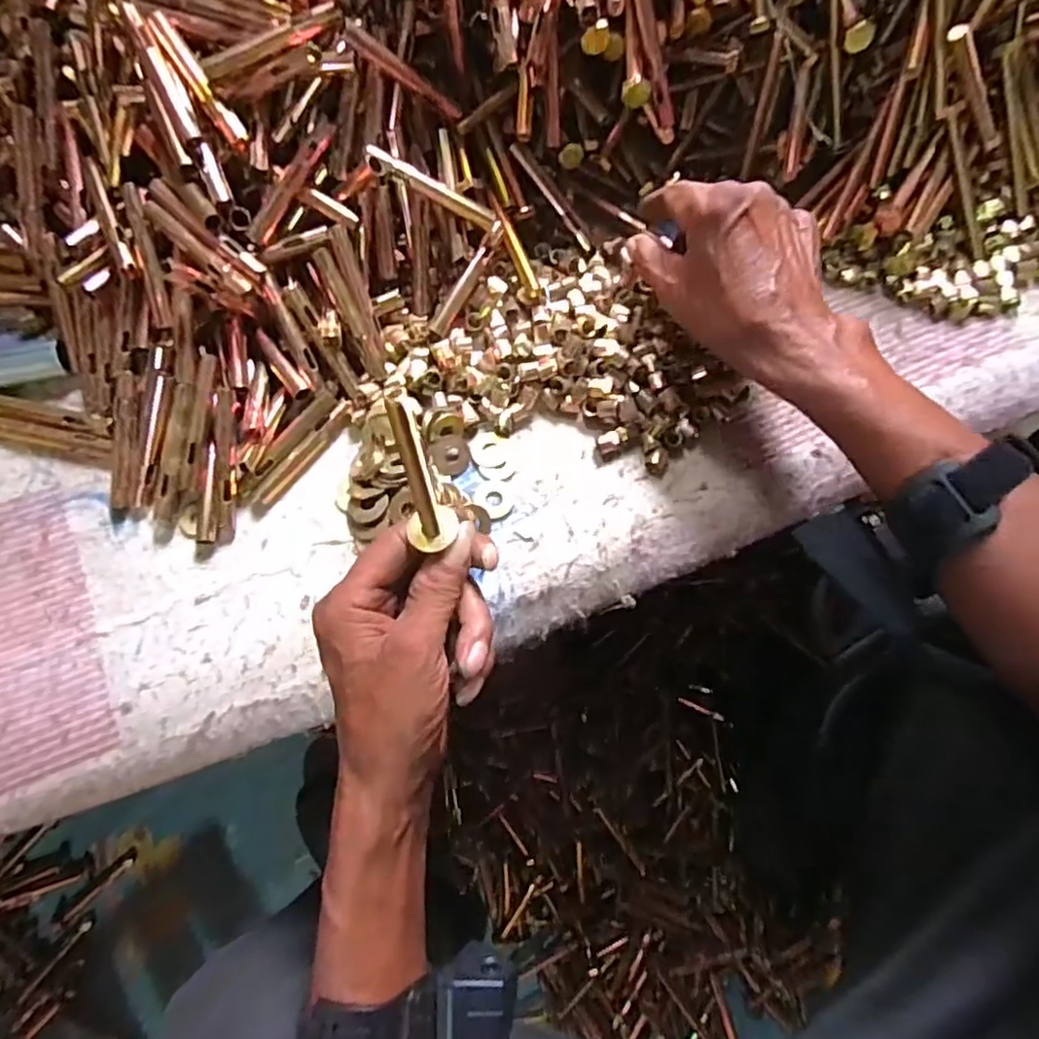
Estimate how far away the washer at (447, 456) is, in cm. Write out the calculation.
Edge pixels: (429, 455), (471, 455)
Real size ≈ 2.6 cm
Size in pixels = 471 - 429 = 42 px
Focal length ≈ 660 px
Distance = focal length × real size / size in pixels = 660 × 2.6 / 42 = 40.9 cm
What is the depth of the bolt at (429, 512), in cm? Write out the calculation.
Edge pixels: (399, 397), (426, 554)
Real size ≈ 6.9 cm
Size in pixels = √((426 - 399)² + (554 - 397)²) = 159 px
Distance = focal length × real size / size in pixels = 660 × 6.9 / 159 = 28.6 cm
